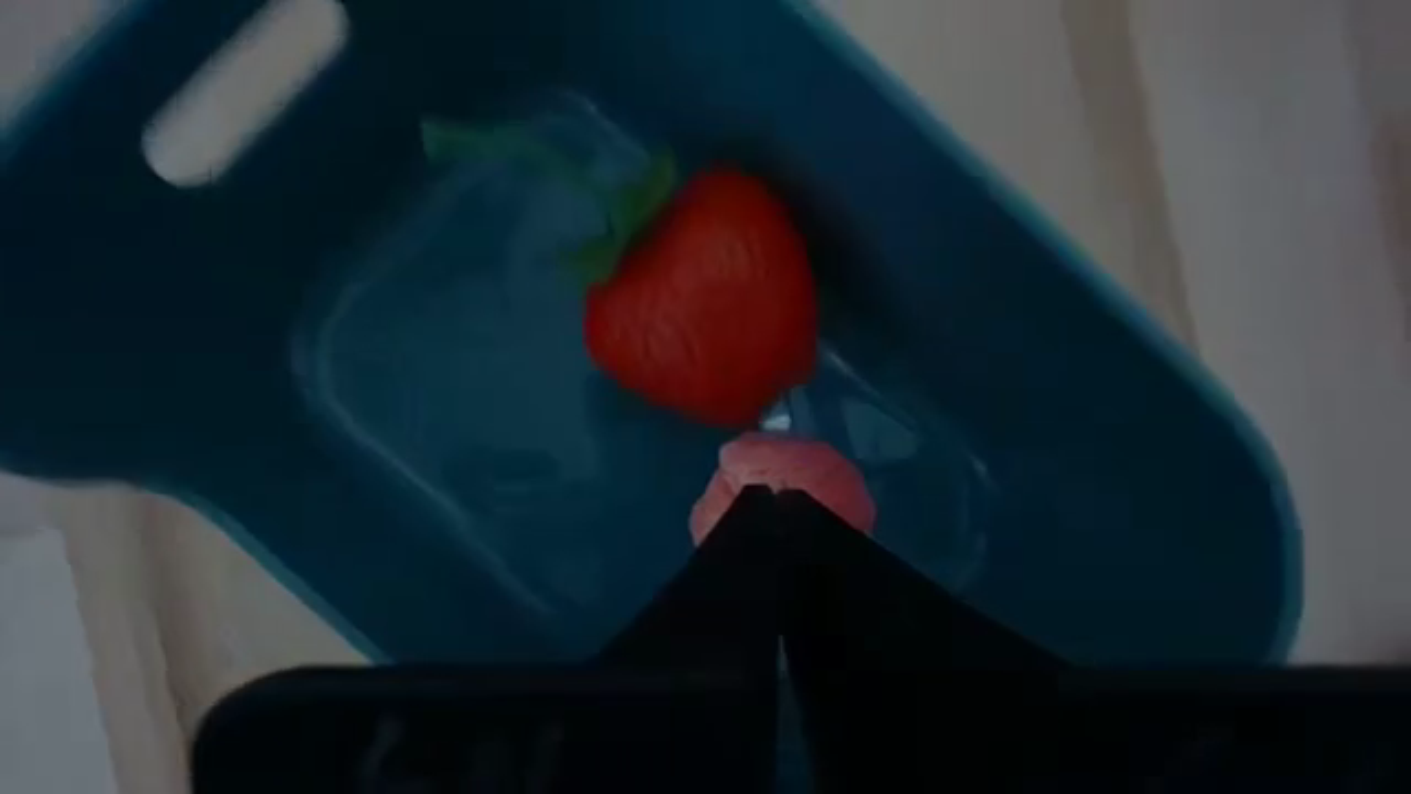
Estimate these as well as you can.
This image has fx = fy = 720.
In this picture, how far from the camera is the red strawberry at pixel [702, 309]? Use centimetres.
It's roughly 11.6 cm from the lens.
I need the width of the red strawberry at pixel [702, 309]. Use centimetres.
3.7 cm
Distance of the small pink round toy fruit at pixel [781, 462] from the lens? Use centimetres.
Roughly 12.3 cm from the viewpoint.
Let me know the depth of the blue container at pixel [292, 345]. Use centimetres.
Its depth is about 13.5 cm.
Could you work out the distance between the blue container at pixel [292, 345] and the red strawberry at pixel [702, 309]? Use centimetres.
It comes to 8.0 cm.
